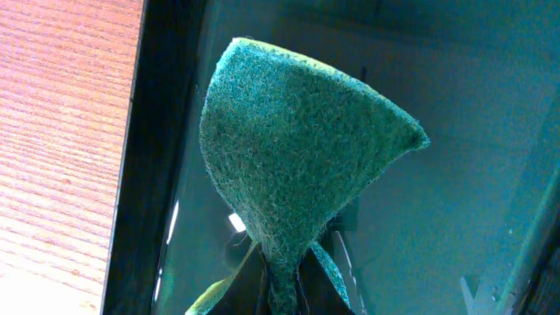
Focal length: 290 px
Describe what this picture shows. A black gripper pinches a soft dark green piece with a yellowish edge above a dark tray, with a light wood-grain surface beside it.
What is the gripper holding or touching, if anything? a green sponge-like piece
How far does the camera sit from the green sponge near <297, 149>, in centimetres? 7.7
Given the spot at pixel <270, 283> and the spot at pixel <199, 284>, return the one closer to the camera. spot at pixel <270, 283>
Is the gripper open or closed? The gripper is closed, with its fingers pinched together.
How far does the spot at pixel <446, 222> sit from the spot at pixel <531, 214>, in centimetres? 3.9
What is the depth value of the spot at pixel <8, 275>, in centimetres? 16.0
